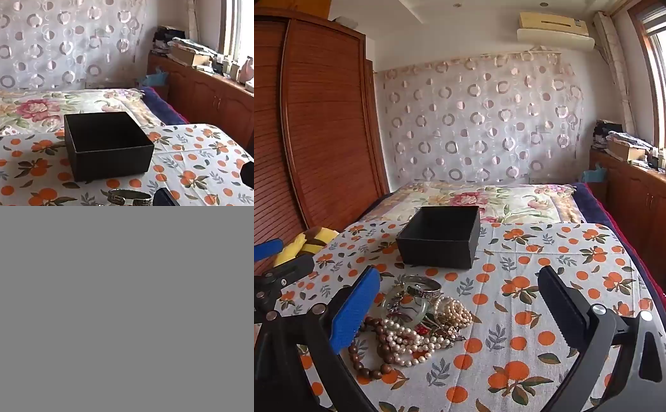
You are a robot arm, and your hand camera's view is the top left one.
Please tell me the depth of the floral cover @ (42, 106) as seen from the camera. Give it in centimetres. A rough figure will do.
118 cm
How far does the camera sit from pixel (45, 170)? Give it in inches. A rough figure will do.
12 in
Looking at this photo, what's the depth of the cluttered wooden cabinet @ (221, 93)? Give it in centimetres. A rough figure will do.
153 cm
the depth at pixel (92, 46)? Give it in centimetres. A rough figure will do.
216 cm
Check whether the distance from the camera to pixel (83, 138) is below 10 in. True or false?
false
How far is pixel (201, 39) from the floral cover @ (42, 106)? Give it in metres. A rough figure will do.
1.86 m
